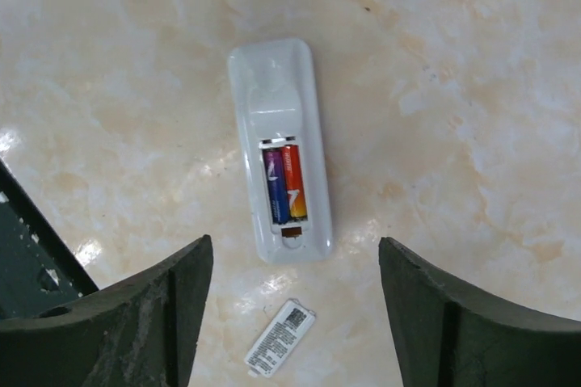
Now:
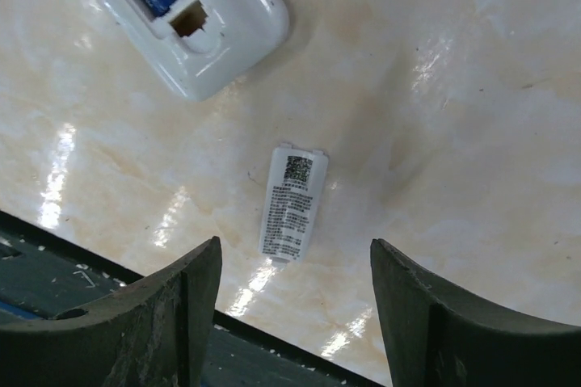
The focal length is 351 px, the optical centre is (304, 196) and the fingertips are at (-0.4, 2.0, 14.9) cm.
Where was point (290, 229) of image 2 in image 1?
[272, 352]
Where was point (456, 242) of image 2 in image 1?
out of view
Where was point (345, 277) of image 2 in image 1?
out of view
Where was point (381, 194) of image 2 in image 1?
[335, 351]
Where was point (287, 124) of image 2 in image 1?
[302, 290]
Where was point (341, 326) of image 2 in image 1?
out of view
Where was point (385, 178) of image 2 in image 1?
[341, 342]
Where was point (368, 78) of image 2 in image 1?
[355, 286]
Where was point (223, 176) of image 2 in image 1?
[247, 301]
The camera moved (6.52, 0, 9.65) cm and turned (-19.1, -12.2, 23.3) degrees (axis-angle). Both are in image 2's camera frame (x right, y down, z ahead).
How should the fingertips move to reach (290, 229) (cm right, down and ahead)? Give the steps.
Same point in image 1: (272, 352)
Lens distortion: small
With the camera's turn undone = (272, 352) rotated by (19.1, 12.2, -23.3) degrees = (383, 215)
Parallax in x = 383 - 290 = 93 px
Pixels from centre = 383 - 304 = 79 px
Depth = (focal length × move right - pixels from centre × move ahead) / parallax = (351 × 6.52 - 79 × 9.65) / 93 = (2288.52 - 762.35) / 93 = 1526.17 / 93 = 16.4 cm
Right of the camera = (x - centre x) × depth / focal length = (290 - 304) × 16.4 / 351 = -0.7 cm
Down from the camera = (y - centre y) × depth / focal length = (229 - 196) × 16.4 / 351 = 1.5 cm
From the fingertips = (right, down, depth) - fingertips = (-0.7, 1.5, 16.4) - (-0.4, 2.0, 14.9) = (-0.3, -0.5, 1.5) cm
Would closing now pinch that exact spot? maybe
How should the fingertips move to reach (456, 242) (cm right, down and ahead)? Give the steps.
Same point in image 1: out of view, so can't triangulate
Depth by eye ≈ 16.7 cm
Right of the camera = (x - centre x) × depth / focal length = (456 - 304) × 16.7 / 351 = 7.2 cm
Down from the camera = (y - centre y) × depth / focal length = (242 - 196) × 16.7 / 351 = 2.2 cm
From the fingertips = (right, down, depth) - fingertips = (7.2, 2.2, 16.7) - (-0.4, 2.0, 14.9) = (7.6, 0.2, 1.8) cm
Would closing now pinch that exact spot? no
